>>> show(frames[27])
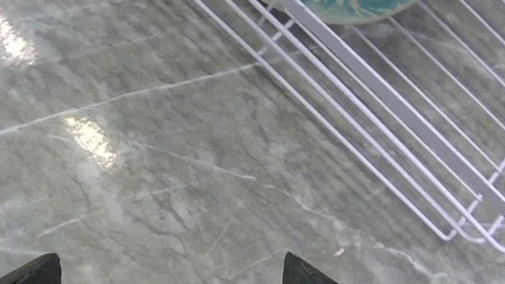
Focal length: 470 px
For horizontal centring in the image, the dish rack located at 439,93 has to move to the left.
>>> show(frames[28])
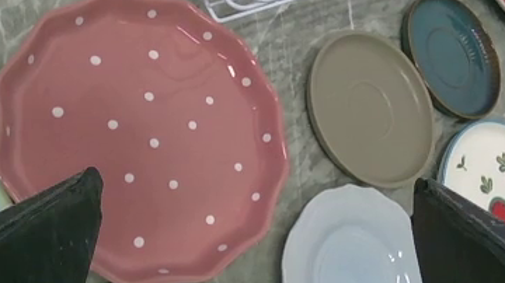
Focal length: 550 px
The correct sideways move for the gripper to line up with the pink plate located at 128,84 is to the left.
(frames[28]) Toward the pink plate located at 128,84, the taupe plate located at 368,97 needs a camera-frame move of 179 millimetres left, 3 millimetres up and 125 millimetres back.
